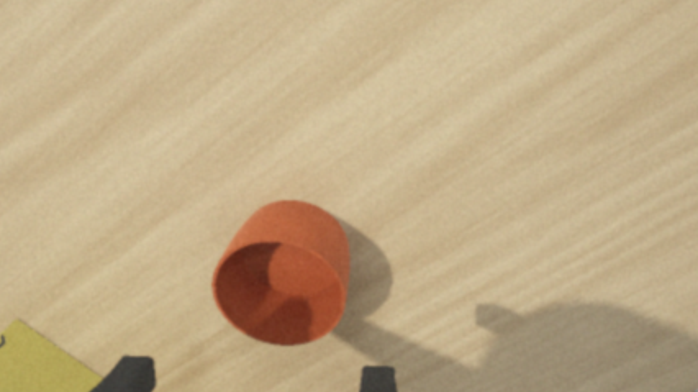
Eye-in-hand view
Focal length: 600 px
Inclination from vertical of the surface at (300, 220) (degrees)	4
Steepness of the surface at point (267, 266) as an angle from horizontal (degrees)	0
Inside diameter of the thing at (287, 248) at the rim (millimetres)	41
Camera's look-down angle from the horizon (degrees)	60
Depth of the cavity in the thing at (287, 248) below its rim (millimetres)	25
